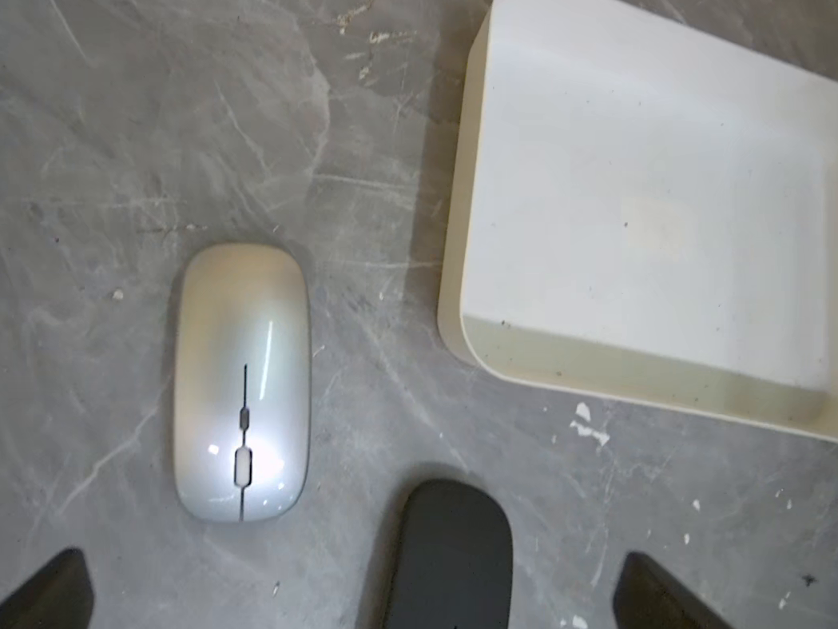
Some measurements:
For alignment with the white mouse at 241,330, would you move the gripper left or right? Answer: Left for the white mouse at 241,330.
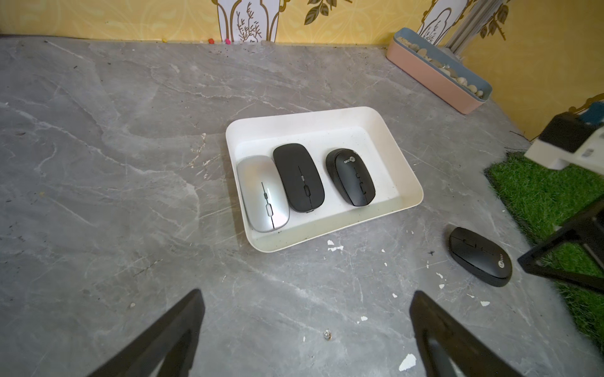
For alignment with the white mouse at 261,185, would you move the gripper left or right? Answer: Left for the white mouse at 261,185.
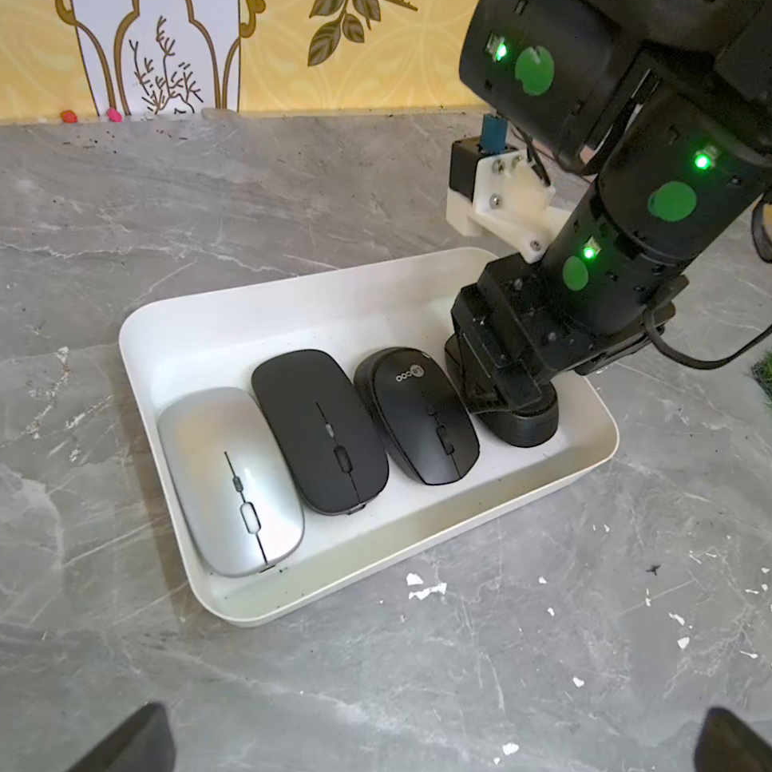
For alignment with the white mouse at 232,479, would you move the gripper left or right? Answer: Left for the white mouse at 232,479.
